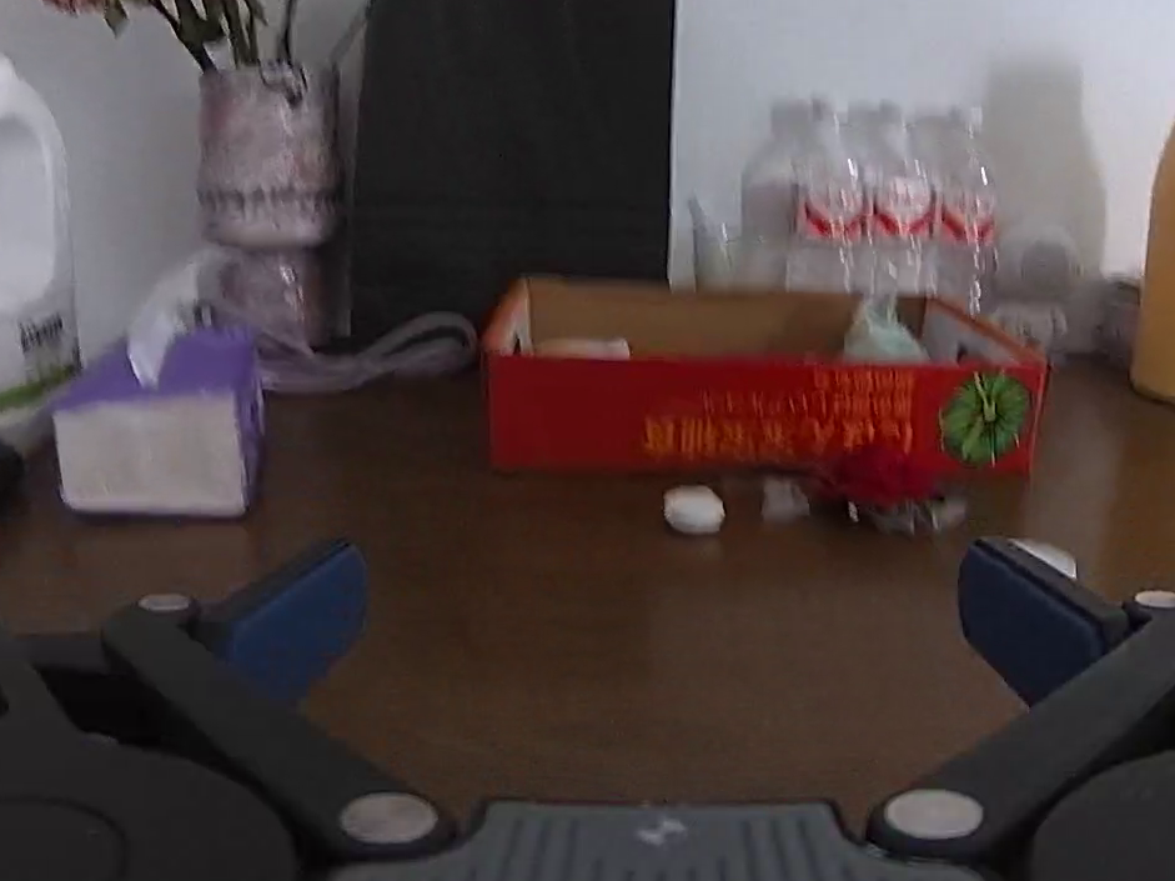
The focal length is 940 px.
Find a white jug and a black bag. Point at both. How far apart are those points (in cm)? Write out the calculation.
White jug: at (1, 243), depth ≈ 46.9 cm
Black bag: at (520, 130), depth ≈ 70.3 cm
Offset in the image plane ≈ 31.2 cm
Depth offset = 70.3 - 46.9 = 23.4 cm
Straight-line distance = √(offset in the image plane² + depth offset²) = √(31.2² + 23.4²) = 39.0 cm
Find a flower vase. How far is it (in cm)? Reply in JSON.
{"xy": [266, 180], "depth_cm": 69.1}
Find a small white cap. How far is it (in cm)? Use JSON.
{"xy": [697, 511], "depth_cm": 44.3}
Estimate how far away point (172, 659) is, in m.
0.078
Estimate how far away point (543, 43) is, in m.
0.696
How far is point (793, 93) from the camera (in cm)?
81.4
